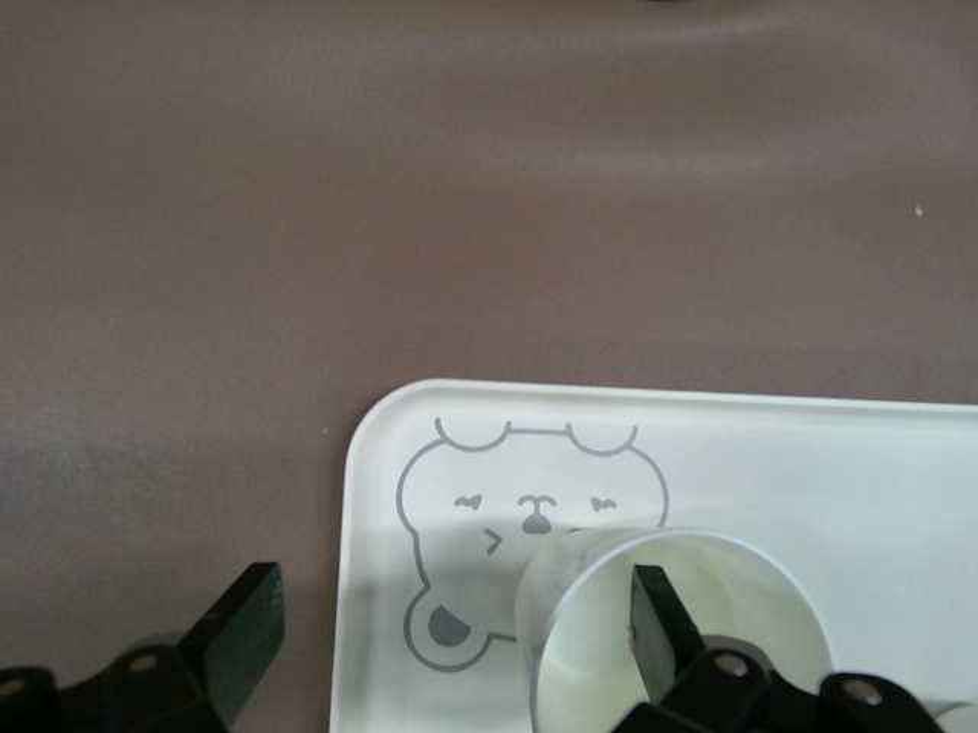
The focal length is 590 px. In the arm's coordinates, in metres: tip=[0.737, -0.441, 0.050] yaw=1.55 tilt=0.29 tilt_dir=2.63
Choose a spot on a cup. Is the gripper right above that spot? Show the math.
Cup: at (596, 611)
Where the gripper would land: (446, 568)
Error right in the image: about 0.055 m
Error up in the image: about -0.018 m
Image right, in the arm's axes = (cos(yaw), sin(yaw)) = (cos(1.55), sin(1.55)) = (0.021, 1.000)
Image up, in the arm's axes = (-sin(yaw), cos(yaw)) = (-1.000, 0.021)
Move = error right * image right + error up * image up = 0.055 * (0.021, 1.000) + (-0.018) * (-1.000, 0.021) = (0.019, 0.055) m
New position = tip + move = (0.737, -0.441) + (0.019, 0.055) = (0.756, -0.386) m
Length of the move = sqrt(0.019^2 + 0.055^2) = 0.058 m
Lined up (within 0.02 m)? 0.058 >= 0.02, so no
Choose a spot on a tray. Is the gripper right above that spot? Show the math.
Tray: at (856, 458)
Where the gripper would land: (446, 568)
Error right in the image: about 0.168 m
Error up in the image: about 0.037 m
Image right, in the arm's axes = (cos(yaw), sin(yaw)) = (cos(1.55), sin(1.55)) = (0.021, 1.000)
Image up, in the arm's axes = (-sin(yaw), cos(yaw)) = (-1.000, 0.021)
Move = error right * image right + error up * image up = 0.168 * (0.021, 1.000) + 0.037 * (-1.000, 0.021) = (-0.033, 0.169) m
New position = tip + move = (0.737, -0.441) + (-0.033, 0.169) = (0.704, -0.272) m
Length of the move = sqrt((-0.033)^2 + 0.169^2) = 0.172 m
Lined up (within 0.02 m)? 0.172 >= 0.02, so no
